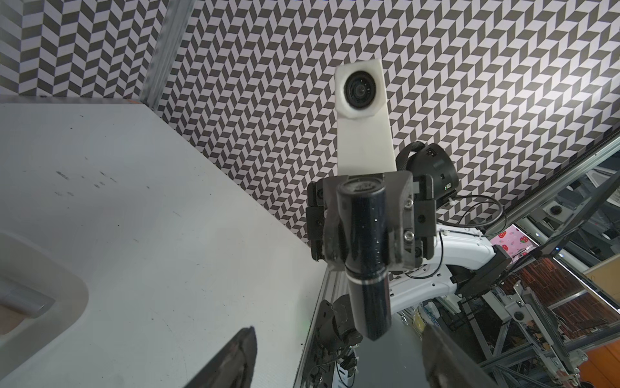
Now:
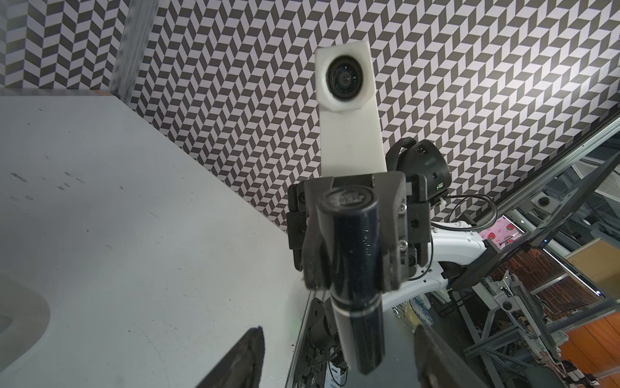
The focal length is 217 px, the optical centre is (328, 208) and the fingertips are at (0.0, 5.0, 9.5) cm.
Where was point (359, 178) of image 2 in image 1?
[371, 175]
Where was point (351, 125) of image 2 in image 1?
[365, 130]
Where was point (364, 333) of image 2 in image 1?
[372, 299]
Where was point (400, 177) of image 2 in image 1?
[408, 175]
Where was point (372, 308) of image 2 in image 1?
[379, 278]
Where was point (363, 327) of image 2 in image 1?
[372, 293]
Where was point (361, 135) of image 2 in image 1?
[373, 139]
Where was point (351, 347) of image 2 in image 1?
[363, 311]
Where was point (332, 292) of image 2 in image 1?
[348, 263]
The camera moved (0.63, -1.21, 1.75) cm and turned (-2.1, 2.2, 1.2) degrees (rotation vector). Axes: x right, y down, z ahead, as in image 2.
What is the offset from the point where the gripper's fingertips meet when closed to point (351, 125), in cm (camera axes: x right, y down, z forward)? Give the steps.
Match in image 1: (365, 130)
Lens distortion: small
With the camera's turn undone = (365, 130) rotated by (2.1, -2.2, -1.2) degrees = (355, 121)
Parallax in x = 355 - 351 = 4 px, too small to triangulate
Depth ~ 13.9 cm
Right of the camera ~ 1.5 cm
Down from the camera ~ -4.9 cm
Offset = (right, down, depth) - fingertips = (1.5, -4.9, 13.9) - (0.0, 5.0, 9.5) = (1.5, -9.9, 4.4) cm
Would closing now pinch that exact spot? no
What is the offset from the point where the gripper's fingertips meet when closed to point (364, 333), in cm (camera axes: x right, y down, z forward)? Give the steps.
Match in image 1: (372, 299)
Lens distortion: small
With the camera's turn undone = (372, 299) rotated by (2.1, -2.2, -1.2) degrees = (365, 288)
Parallax in y = 288 - 333 = -45 px
Pixels from centre = 288 - 208 = 80 px
Depth = (focal length * move down - pixels from centre * move ahead) / parallax = (217 * (-1.21) - 80 * 1.75) / (-45) = (-262.57 - 140) / (-45) = -402.57 / (-45) = 8.9 cm
Right of the camera ~ 1.4 cm
Down from the camera ~ 4.8 cm
Offset = (right, down, depth) - fingertips = (1.4, 4.8, 8.9) - (0.0, 5.0, 9.5) = (1.4, -0.2, -0.6) cm
Would closing now pinch that exact spot? yes
